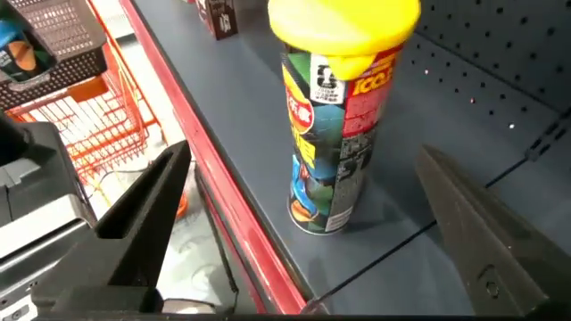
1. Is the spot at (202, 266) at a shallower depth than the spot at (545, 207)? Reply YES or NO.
NO
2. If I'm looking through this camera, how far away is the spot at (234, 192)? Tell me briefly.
I'd say 13.0 inches.
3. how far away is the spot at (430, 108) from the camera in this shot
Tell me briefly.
15.1 inches from the camera.
